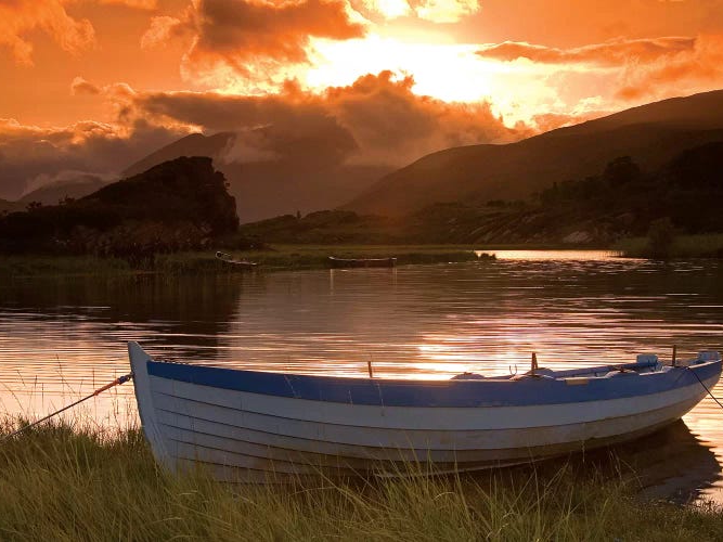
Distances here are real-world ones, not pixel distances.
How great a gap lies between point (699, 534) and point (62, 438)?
9.47 m

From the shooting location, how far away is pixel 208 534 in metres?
9.18

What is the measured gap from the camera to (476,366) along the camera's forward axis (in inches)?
983

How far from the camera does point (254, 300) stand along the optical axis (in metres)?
50.7

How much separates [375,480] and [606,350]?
16.3 meters

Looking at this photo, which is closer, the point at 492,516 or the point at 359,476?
the point at 492,516

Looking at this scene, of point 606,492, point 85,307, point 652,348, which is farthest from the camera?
point 85,307

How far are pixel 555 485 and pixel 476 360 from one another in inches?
519

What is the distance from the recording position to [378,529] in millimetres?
8615

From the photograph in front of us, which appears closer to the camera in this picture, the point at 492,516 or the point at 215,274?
the point at 492,516

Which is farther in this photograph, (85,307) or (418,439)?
(85,307)

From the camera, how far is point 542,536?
28.8ft

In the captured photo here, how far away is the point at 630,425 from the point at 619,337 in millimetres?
16312

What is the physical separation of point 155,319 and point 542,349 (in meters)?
19.4

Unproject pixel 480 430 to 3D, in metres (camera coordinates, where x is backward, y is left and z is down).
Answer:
(-12.99, -1.77, 2.37)

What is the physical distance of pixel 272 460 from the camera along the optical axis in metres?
12.5

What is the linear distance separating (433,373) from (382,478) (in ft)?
37.2

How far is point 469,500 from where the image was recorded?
10968 millimetres

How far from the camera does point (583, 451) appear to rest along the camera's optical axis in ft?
47.4

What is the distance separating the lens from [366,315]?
40.9 meters

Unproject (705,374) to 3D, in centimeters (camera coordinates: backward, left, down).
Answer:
(-1726, -681, 205)

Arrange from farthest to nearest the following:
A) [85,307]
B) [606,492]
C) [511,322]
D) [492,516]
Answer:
[85,307]
[511,322]
[606,492]
[492,516]

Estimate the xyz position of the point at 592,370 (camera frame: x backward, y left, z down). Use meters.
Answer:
(-17.26, -4.56, 1.96)
